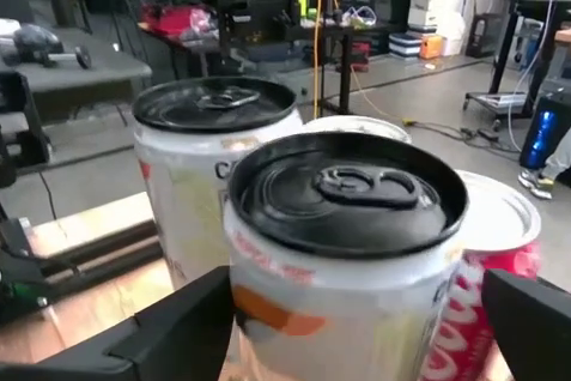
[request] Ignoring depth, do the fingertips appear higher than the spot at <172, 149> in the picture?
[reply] no
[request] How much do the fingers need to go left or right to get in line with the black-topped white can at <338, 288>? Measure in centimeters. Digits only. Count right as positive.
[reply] -1
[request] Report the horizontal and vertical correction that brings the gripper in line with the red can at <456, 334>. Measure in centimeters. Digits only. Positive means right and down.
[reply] +3, +3
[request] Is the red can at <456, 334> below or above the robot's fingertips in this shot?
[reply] below
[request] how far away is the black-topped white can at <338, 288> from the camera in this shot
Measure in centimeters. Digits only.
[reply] 7
